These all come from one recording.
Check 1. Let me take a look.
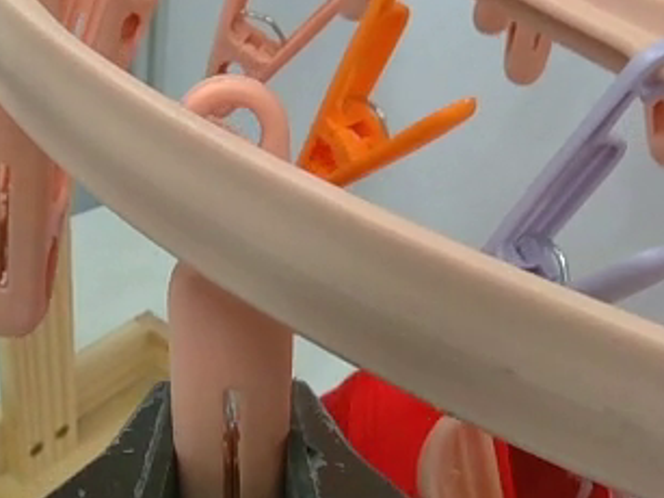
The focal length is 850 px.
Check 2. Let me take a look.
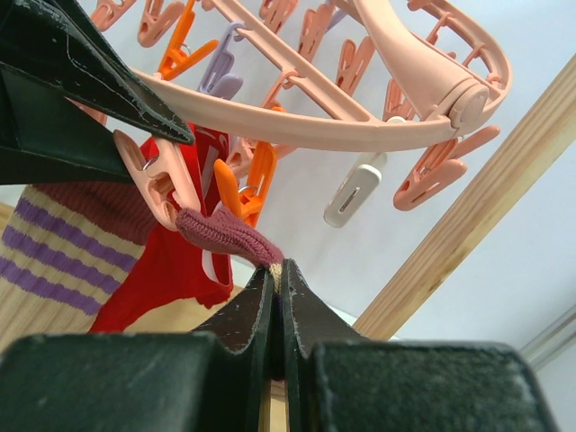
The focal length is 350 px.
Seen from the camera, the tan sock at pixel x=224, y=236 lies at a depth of 144 mm.
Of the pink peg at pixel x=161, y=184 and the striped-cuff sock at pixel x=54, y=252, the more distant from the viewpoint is the striped-cuff sock.
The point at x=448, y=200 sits 564 mm from the camera.
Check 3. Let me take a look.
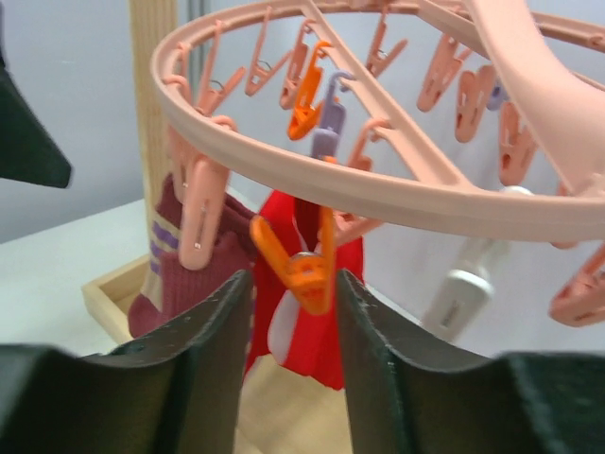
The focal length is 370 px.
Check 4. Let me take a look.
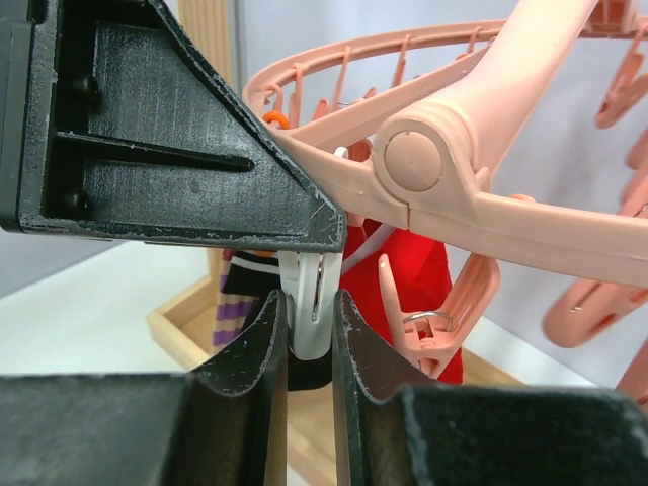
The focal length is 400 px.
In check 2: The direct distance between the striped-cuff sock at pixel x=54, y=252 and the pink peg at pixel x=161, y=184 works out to 78 mm.
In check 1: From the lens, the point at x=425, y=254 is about 84 mm away.
